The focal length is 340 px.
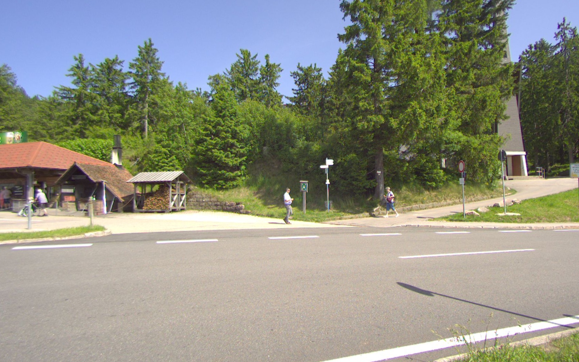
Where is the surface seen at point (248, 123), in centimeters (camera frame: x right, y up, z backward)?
(-363, 497, -3018)

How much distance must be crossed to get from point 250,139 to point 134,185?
1037cm

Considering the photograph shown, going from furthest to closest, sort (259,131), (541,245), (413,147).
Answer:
(259,131), (413,147), (541,245)

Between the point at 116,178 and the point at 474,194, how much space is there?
2717cm

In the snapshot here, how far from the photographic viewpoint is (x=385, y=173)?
877 inches

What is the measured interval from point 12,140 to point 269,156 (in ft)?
79.6

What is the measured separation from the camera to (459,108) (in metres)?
24.1

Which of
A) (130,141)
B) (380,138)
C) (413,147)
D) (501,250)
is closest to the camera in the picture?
(501,250)

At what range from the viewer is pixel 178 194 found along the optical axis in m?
25.2

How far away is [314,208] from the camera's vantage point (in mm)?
20848

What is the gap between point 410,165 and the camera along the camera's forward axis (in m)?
24.5

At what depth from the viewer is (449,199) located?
22.7 m

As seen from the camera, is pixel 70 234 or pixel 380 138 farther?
pixel 380 138

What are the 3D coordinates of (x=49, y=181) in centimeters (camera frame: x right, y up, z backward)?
(-1872, -2, -2668)

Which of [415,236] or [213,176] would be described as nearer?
[415,236]

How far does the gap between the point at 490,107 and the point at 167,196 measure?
23.3m

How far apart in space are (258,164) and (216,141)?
3799 millimetres

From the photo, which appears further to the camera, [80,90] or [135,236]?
[80,90]

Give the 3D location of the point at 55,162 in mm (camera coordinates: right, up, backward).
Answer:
(-17737, 1328, -25976)

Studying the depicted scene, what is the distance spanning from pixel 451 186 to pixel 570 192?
24.6 feet

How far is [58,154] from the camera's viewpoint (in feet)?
94.6

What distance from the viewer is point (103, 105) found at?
2339 inches

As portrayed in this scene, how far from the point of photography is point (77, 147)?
126 ft
